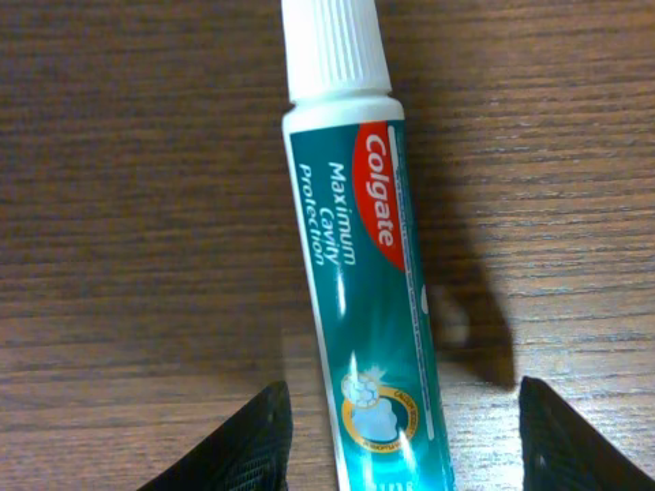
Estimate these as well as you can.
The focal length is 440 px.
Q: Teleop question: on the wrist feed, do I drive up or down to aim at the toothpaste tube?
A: Up.
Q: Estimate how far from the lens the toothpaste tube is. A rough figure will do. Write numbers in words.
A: Seventy-five millimetres.
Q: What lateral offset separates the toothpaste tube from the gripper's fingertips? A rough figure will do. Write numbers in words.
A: Left by six millimetres.
